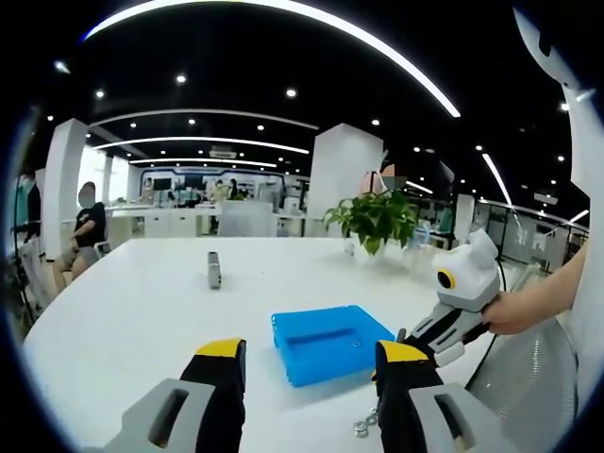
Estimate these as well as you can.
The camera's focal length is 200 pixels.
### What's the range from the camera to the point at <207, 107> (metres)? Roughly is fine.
about 2.61 metres

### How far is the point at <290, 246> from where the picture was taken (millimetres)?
about 1007 millimetres

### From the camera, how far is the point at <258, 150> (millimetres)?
about 4775 millimetres

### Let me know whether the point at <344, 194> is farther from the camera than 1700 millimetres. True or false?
true

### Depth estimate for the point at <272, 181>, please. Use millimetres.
about 5042 millimetres

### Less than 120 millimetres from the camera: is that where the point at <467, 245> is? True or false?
false

